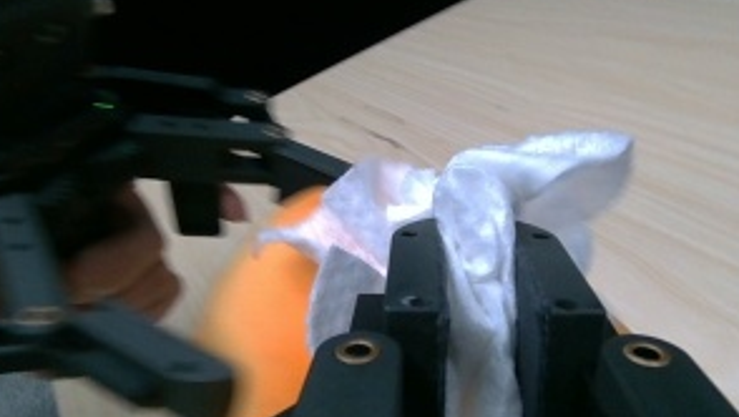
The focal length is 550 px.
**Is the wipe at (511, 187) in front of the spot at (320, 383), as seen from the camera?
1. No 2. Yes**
1.

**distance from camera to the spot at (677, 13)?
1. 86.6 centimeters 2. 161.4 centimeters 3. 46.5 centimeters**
3.

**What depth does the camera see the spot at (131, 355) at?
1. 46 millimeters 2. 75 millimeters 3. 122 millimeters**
3.

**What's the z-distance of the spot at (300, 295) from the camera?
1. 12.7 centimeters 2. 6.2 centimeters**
1.

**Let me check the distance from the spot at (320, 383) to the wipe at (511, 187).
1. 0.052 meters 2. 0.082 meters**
1.

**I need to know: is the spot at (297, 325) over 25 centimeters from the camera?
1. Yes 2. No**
2.

